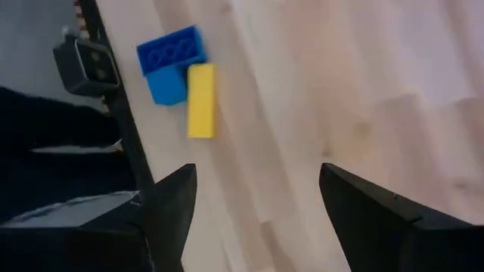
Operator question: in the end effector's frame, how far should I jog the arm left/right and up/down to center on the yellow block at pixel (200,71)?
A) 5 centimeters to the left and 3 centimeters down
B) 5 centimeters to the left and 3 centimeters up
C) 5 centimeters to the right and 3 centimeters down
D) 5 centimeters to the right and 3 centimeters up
B
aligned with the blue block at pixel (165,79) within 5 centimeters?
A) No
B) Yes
A
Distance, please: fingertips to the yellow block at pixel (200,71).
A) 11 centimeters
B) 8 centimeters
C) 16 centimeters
C
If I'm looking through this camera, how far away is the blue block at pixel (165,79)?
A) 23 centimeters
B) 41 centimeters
A
